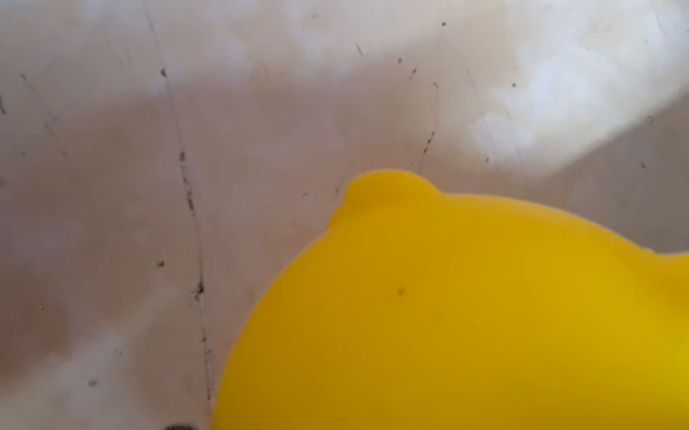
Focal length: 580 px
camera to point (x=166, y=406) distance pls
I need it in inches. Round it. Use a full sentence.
The depth of point (x=166, y=406) is 7 in.

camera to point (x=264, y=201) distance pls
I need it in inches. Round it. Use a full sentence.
The depth of point (x=264, y=201) is 7 in.

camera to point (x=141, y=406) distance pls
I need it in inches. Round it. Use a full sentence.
The depth of point (x=141, y=406) is 7 in.

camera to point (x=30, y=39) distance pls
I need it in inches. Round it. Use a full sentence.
The depth of point (x=30, y=39) is 6 in.

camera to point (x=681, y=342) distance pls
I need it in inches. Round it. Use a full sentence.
The depth of point (x=681, y=342) is 3 in.

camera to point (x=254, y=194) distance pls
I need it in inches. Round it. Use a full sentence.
The depth of point (x=254, y=194) is 7 in.

